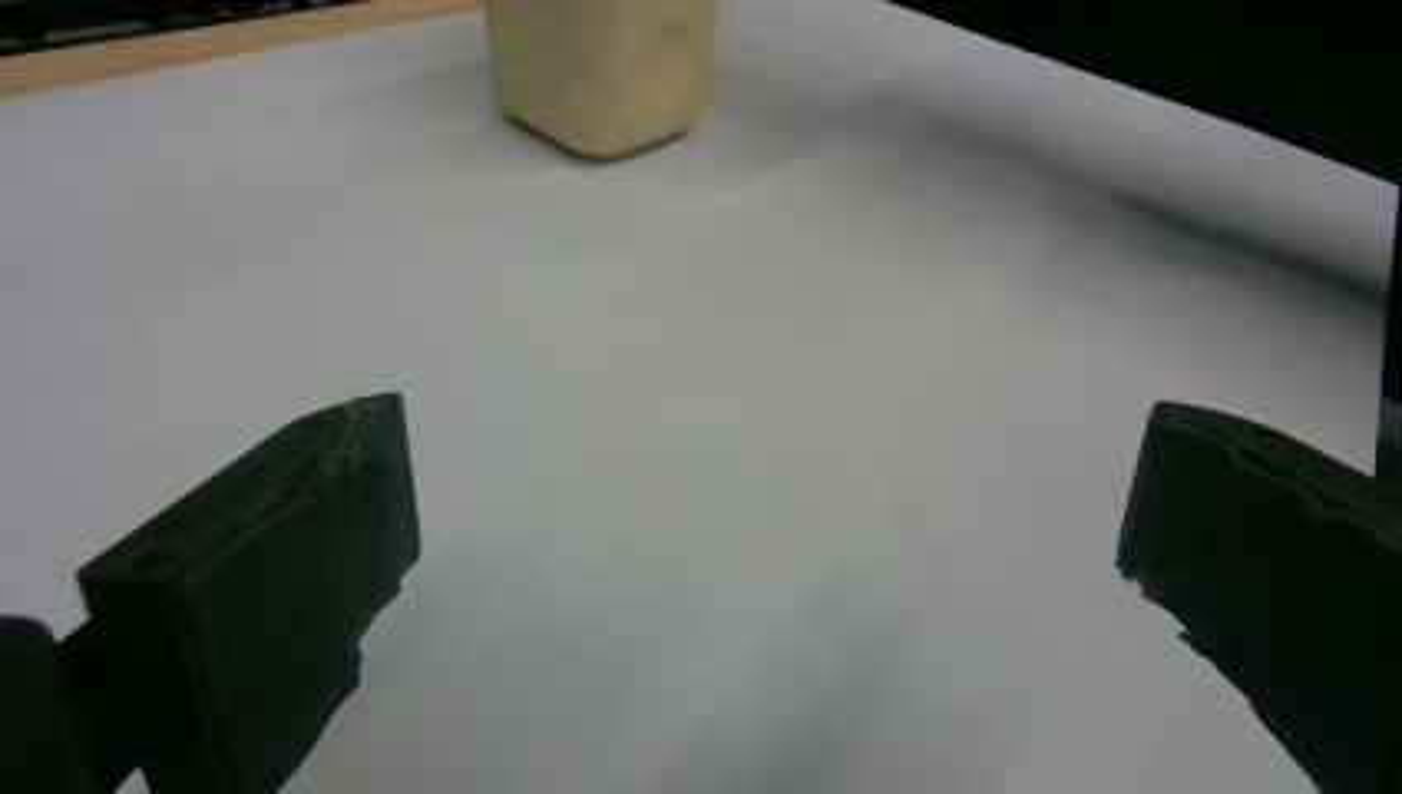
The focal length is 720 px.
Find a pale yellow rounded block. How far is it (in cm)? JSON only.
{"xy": [600, 61], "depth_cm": 28.8}
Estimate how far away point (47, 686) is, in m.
0.048
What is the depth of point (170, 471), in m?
0.182
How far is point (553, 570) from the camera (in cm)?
17.8
